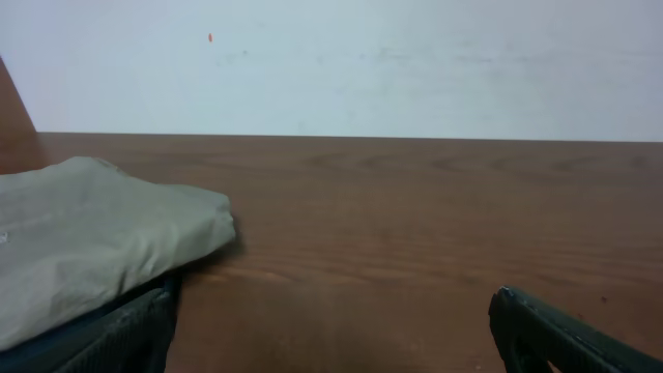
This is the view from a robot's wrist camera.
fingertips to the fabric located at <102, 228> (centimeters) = 25.4
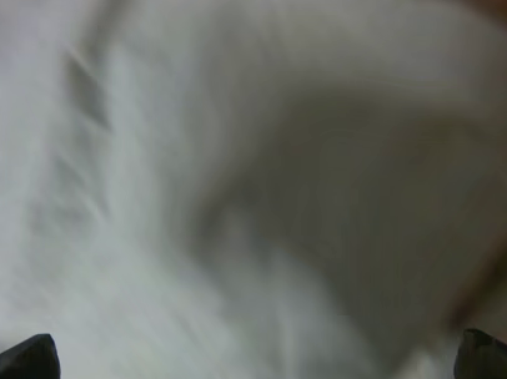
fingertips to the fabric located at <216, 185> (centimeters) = 7.9
